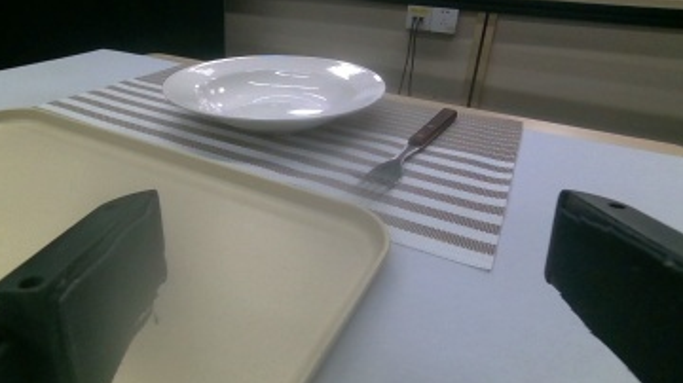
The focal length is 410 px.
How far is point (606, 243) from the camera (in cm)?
7.5
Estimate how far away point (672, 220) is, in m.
0.27
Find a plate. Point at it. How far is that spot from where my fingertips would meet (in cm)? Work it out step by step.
Where the fingertips would meet: pixel (350, 201), depth ≈ 11.2 cm
Plate: pixel (272, 93), depth ≈ 45.6 cm
Forward = object depth − fingertip depth = 45.6 − 11.2 = 34.4 cm
Right of the fingertips ≈ -5.9 cm
Down from the fingertips ≈ -9.9 cm
Straight-line distance = √(forward² + right² + down²) = √(34.4² + (-5.9)² + (-9.9)²) = 36.3 cm
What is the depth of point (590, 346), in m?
0.18
